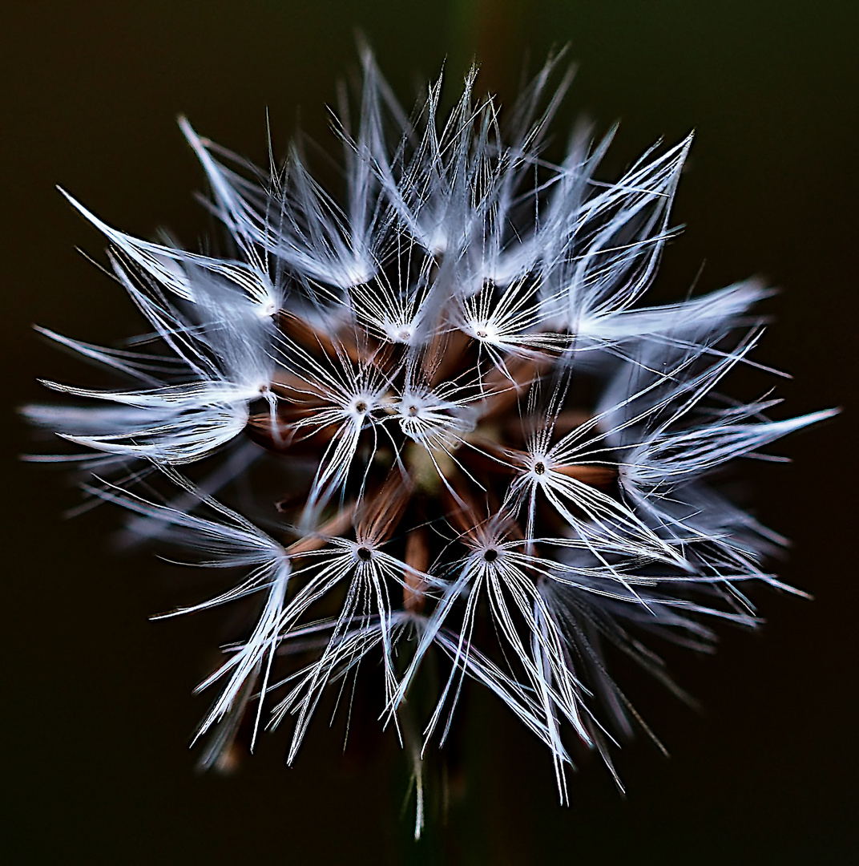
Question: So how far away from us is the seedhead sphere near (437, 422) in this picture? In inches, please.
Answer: 1.4 in

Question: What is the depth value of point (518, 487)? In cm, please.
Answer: 3.6 cm

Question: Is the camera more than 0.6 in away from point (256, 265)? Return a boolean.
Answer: true

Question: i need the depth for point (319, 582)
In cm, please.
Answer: 3.8 cm

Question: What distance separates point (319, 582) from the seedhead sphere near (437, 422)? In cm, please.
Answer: 0.7 cm

